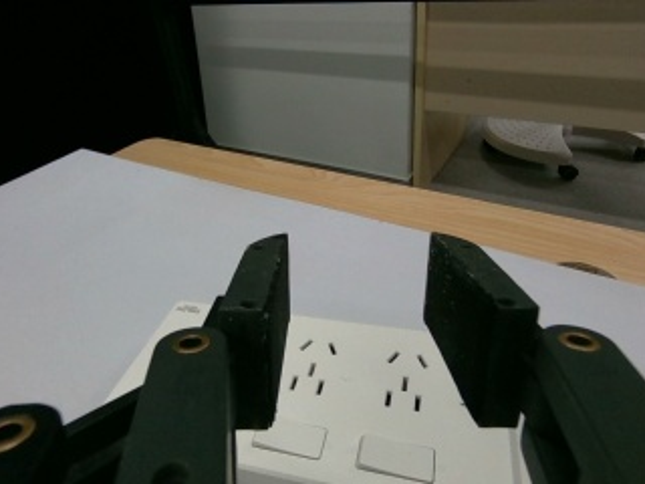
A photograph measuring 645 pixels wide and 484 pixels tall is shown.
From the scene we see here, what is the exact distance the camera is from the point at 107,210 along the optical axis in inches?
16.02

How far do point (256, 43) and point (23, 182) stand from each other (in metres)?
1.187

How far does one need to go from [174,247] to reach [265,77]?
52.08 inches

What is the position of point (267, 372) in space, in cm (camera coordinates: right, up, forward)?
(-1.0, -2.3, 7.7)

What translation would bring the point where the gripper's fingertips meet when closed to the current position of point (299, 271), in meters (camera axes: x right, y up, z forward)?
(-0.025, -0.014, 0.198)

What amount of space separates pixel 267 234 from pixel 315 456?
0.204m

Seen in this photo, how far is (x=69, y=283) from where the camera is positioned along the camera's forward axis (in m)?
0.321

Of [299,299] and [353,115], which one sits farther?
[353,115]

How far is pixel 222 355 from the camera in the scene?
0.220 ft

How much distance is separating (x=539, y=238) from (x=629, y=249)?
0.208 ft

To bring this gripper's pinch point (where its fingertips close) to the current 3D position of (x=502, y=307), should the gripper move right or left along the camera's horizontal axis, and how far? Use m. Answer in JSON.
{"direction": "right", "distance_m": 0.022}

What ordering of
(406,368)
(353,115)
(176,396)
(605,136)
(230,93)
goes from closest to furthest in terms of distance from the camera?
1. (176,396)
2. (406,368)
3. (353,115)
4. (230,93)
5. (605,136)

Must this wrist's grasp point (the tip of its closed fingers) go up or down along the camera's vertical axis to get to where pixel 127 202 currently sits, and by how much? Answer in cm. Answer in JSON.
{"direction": "up", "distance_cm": 4.4}

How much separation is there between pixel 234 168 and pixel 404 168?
108.2 cm

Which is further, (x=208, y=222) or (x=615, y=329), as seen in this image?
(x=208, y=222)

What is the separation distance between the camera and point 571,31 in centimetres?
112.3

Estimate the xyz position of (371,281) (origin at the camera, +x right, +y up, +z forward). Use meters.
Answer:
(0.033, -0.026, 0.295)

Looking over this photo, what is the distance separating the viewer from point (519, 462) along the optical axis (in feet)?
0.537

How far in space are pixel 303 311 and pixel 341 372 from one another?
0.249 ft

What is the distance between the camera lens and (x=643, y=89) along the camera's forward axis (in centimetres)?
112.1

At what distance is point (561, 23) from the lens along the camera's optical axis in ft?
3.690

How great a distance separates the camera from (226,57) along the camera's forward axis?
61.44 inches

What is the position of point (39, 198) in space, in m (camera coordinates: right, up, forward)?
(-0.286, 0.044, 0.440)

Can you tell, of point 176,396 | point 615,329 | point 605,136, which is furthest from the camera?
point 605,136

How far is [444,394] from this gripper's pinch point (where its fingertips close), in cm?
11.0

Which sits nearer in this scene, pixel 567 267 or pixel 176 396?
pixel 176 396

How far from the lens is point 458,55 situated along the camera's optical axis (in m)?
1.265
